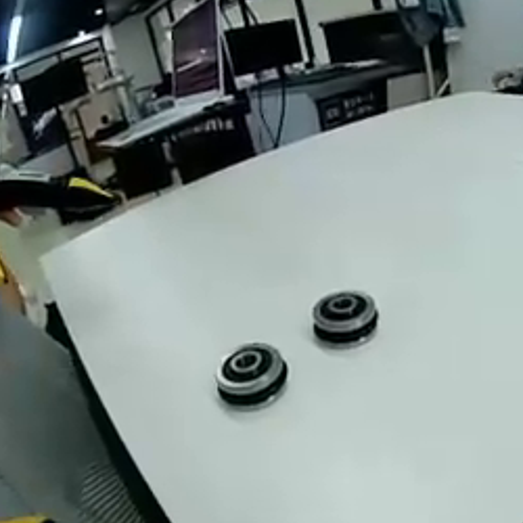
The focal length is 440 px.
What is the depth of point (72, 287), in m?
0.486
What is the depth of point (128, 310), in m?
0.400
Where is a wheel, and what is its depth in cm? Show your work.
Pixel: (249, 373)
Edges: (216, 375), (287, 375)
Size in pixels = 287 - 216 = 71 px
True size ~ 4.2 cm
Depth = focal length * true size / size in pixels = 440 * 4.2 / 71 = 26.0 cm
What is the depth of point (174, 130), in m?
0.829
